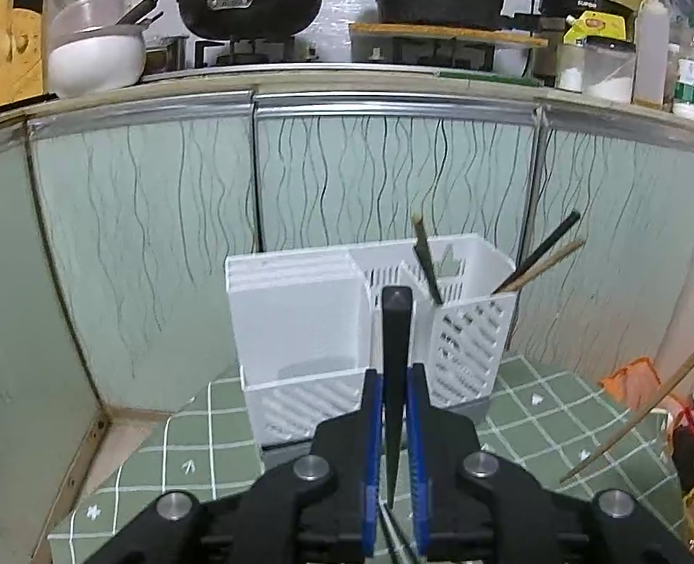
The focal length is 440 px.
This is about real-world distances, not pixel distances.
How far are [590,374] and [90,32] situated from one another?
118.7cm

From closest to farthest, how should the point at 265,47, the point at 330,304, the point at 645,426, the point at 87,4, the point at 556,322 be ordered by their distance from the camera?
the point at 330,304
the point at 645,426
the point at 87,4
the point at 556,322
the point at 265,47

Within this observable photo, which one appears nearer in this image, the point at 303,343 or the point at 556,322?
the point at 303,343

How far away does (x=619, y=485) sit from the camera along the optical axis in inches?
13.29

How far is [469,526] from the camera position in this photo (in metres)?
0.065

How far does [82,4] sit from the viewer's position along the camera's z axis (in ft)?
1.770

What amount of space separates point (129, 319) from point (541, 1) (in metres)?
1.231

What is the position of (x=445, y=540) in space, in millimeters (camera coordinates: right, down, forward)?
(16, 44, 64)

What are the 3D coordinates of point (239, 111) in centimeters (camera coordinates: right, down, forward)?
(-16.7, -25.7, 61.4)

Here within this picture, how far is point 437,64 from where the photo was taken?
2.847 feet

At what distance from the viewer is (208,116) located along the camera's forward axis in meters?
0.617

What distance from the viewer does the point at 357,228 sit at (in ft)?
2.321

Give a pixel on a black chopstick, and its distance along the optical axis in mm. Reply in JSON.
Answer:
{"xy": [394, 376], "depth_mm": 113}

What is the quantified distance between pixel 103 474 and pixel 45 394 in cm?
24.9

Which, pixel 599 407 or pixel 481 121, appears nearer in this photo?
pixel 599 407

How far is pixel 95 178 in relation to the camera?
0.654m

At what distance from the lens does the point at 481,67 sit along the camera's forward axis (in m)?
0.866

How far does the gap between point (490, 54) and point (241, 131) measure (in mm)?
601
